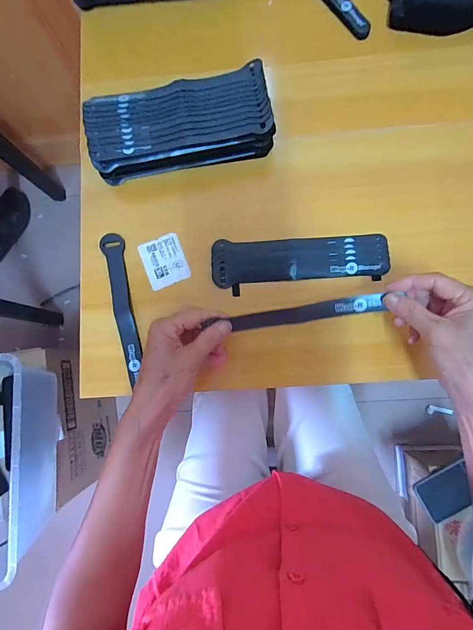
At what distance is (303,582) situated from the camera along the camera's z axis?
0.25 metres

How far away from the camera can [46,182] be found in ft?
3.04

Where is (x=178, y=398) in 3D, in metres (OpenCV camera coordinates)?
(-0.050, 0.073, 0.301)

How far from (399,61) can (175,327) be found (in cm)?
45.8

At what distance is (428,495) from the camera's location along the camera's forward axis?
0.67m

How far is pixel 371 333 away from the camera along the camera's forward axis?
398mm

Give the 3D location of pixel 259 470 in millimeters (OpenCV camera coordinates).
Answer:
(33, 217, 484)

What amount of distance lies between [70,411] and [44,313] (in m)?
0.36

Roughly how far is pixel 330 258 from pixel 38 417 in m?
0.54

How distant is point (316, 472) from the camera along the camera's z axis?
0.46 metres

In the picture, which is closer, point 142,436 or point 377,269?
point 142,436

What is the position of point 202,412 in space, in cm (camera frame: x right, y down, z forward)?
(-4.8, 13.8, 49.1)

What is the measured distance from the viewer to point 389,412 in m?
0.84

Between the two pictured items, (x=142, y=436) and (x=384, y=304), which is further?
(x=384, y=304)

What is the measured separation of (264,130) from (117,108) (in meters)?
0.16

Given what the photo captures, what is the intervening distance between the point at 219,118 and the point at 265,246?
148 millimetres

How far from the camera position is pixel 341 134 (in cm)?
46.0

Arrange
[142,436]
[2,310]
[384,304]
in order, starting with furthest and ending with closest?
[2,310] → [384,304] → [142,436]

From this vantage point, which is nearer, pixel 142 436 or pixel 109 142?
pixel 142 436

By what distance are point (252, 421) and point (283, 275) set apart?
218 mm

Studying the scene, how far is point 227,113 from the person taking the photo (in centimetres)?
37.7

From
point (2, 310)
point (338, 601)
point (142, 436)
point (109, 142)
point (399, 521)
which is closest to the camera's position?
point (338, 601)

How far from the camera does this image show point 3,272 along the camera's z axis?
3.157ft
